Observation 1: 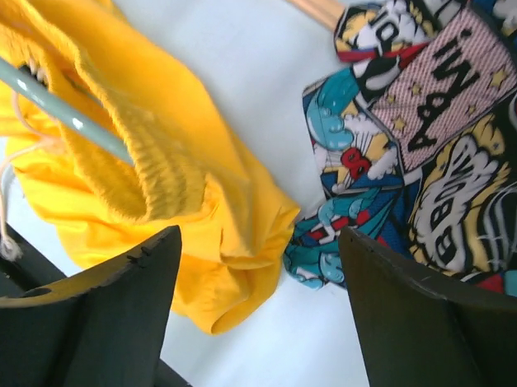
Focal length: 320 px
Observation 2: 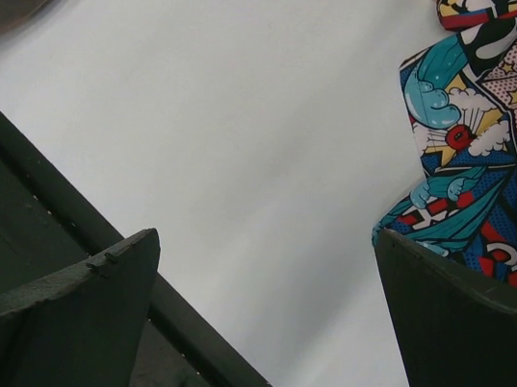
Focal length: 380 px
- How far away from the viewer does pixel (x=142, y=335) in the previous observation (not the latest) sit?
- 10 centimeters
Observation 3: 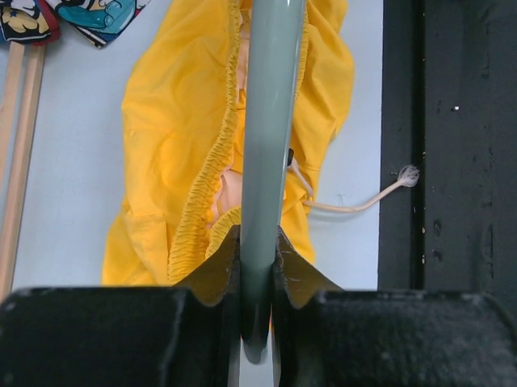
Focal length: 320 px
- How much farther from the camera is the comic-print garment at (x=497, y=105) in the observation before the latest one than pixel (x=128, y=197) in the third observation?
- 9 centimeters
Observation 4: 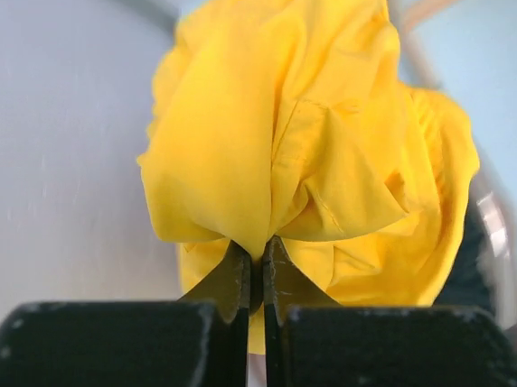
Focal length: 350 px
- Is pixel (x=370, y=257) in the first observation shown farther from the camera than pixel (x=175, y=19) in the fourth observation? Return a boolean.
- False
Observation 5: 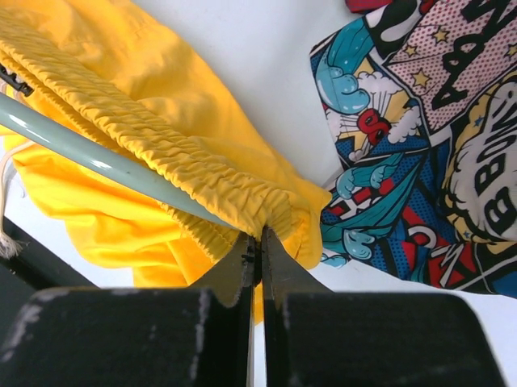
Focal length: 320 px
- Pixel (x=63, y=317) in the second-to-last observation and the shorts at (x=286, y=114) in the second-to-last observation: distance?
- 11 centimeters
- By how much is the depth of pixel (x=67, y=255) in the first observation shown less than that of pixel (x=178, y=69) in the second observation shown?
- 8 centimeters
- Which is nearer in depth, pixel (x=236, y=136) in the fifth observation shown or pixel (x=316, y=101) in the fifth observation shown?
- Pixel (x=236, y=136) in the fifth observation shown
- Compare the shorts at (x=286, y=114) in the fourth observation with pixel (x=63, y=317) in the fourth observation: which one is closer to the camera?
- Pixel (x=63, y=317) in the fourth observation
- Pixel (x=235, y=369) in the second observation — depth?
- 38 centimeters
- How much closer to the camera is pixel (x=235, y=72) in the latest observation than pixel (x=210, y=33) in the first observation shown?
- 6 centimeters
